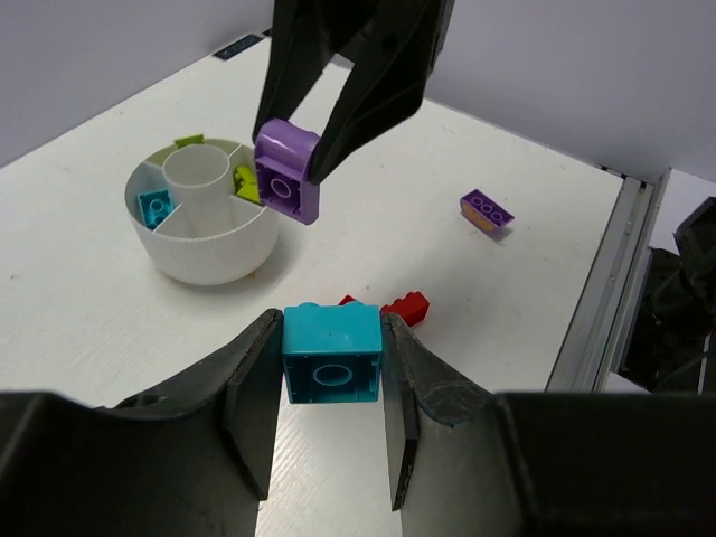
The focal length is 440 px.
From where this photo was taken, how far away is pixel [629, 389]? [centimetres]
Somewhere near 42.9 centimetres.
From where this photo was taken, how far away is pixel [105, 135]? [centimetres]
Somewhere near 61.9 centimetres.
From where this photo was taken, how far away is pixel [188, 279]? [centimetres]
Somewhere near 44.4 centimetres.
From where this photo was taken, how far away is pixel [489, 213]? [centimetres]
Somewhere near 54.4 centimetres.
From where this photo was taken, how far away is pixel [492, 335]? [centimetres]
Somewhere near 46.6 centimetres.
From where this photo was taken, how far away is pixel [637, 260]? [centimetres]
Somewhere near 54.0 centimetres.
